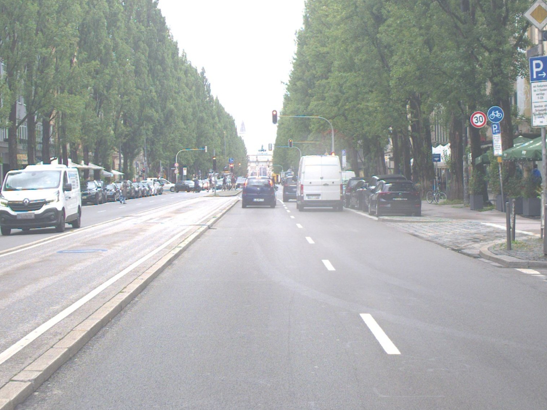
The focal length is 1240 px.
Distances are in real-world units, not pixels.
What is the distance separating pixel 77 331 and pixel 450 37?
134ft

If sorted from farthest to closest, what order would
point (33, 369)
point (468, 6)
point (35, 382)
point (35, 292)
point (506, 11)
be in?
point (468, 6), point (506, 11), point (35, 292), point (33, 369), point (35, 382)

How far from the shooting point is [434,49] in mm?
51397

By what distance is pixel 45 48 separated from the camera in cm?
7666

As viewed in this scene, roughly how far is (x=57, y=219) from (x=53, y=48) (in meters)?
42.1

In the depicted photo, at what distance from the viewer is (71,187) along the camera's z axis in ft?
121

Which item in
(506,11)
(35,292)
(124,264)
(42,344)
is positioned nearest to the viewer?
(42,344)

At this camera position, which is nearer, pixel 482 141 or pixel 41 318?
pixel 41 318

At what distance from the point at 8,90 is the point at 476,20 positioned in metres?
31.3

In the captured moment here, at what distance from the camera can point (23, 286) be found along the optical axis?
53.1ft

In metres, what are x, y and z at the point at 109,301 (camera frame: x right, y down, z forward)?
(-1.88, 1.10, 14.22)

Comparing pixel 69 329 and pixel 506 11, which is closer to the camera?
pixel 69 329

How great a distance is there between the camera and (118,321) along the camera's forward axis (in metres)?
12.9

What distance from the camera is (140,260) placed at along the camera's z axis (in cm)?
2081

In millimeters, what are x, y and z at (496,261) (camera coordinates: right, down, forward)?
(3911, 990, 21891)

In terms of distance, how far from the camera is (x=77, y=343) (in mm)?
10627

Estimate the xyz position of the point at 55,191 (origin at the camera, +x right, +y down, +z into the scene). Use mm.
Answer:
(-6446, -401, 36661)

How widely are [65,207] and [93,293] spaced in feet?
71.3

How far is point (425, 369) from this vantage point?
392 inches

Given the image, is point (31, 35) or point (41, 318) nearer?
point (41, 318)

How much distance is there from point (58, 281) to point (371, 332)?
241 inches

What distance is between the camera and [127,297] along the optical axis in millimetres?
14737

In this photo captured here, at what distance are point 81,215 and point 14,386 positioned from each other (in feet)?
97.5
